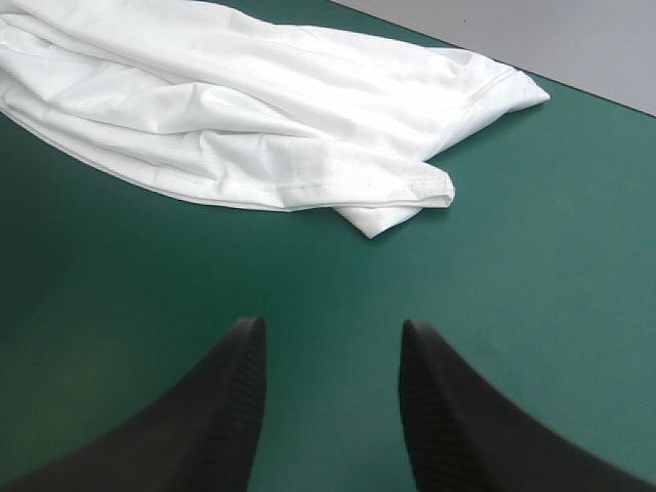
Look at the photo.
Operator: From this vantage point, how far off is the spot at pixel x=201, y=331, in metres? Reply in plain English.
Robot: The photo places the spot at pixel x=201, y=331 at a depth of 0.358 meters.
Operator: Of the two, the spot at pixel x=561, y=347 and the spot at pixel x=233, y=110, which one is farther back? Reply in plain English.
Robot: Between the spot at pixel x=561, y=347 and the spot at pixel x=233, y=110, the one lying at greater depth is the spot at pixel x=233, y=110.
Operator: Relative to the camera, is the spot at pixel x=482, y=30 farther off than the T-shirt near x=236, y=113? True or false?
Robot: True
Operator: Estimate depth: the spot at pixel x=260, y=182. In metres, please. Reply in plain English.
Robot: The z-distance from the camera to the spot at pixel x=260, y=182 is 0.408 meters.
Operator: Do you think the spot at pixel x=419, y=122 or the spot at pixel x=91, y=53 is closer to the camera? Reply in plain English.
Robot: Comparing the spot at pixel x=419, y=122 and the spot at pixel x=91, y=53, the smaller distance from the camera belongs to the spot at pixel x=419, y=122.
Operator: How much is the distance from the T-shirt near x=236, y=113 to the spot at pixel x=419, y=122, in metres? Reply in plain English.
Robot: distance from the T-shirt near x=236, y=113 to the spot at pixel x=419, y=122 is roughly 0.149 meters
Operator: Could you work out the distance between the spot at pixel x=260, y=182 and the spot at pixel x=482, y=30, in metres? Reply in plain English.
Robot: The Euclidean distance from the spot at pixel x=260, y=182 to the spot at pixel x=482, y=30 measures 0.255 meters.
